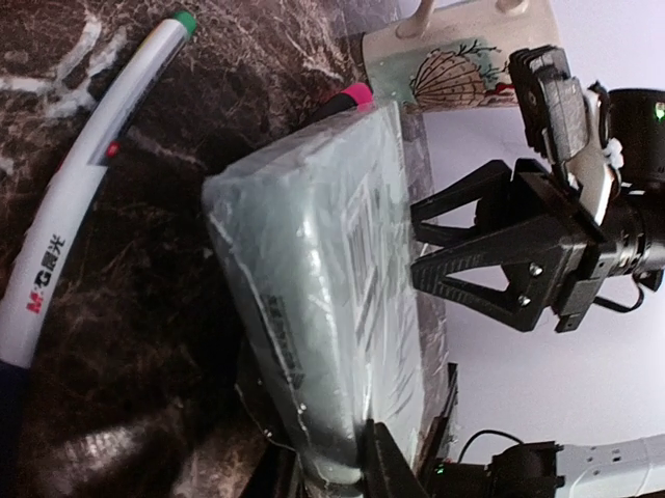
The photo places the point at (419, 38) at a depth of 206 mm.
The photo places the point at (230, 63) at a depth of 113 mm.
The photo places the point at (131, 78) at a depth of 70 mm.
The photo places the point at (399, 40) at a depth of 214 mm.
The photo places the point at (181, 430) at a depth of 88 mm.
